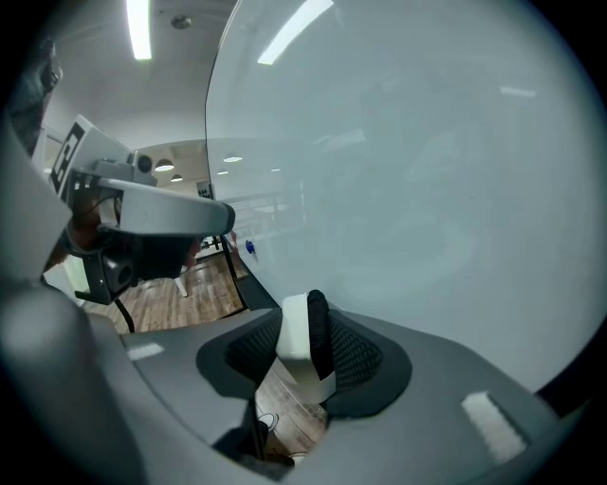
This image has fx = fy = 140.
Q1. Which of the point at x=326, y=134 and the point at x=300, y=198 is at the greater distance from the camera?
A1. the point at x=300, y=198

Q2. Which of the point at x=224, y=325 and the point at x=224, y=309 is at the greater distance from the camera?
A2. the point at x=224, y=309

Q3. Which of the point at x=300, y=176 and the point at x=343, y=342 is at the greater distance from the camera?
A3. the point at x=300, y=176

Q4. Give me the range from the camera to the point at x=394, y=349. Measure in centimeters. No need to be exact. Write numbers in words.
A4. five centimetres

